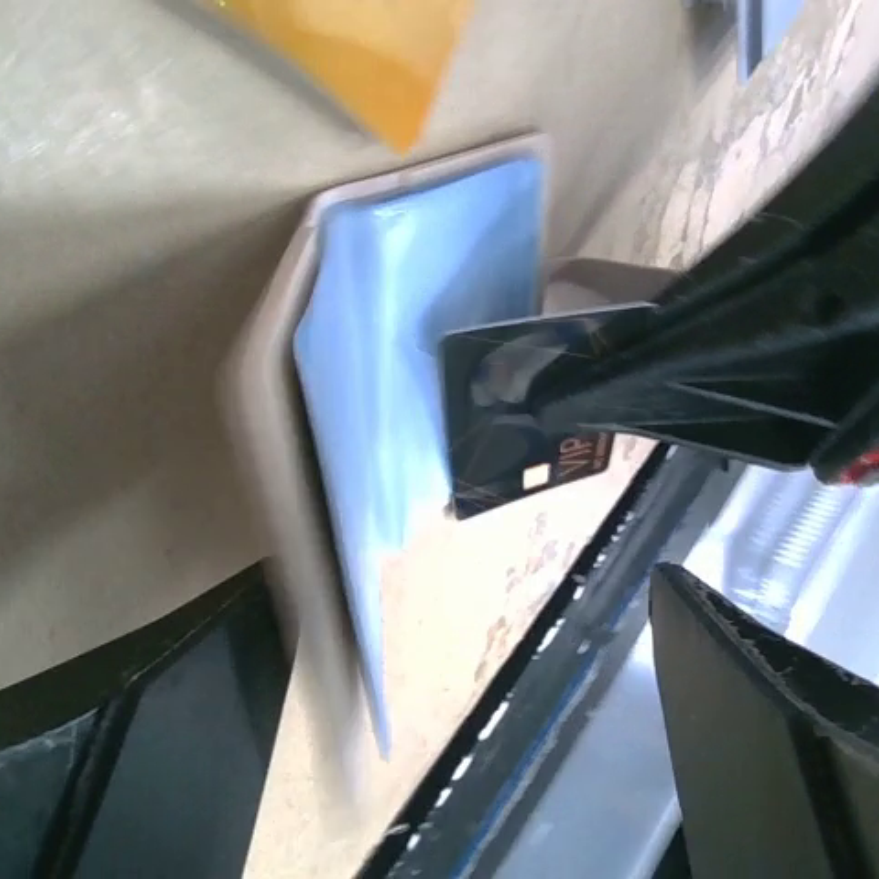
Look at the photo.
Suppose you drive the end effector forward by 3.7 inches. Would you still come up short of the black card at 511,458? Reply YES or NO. NO.
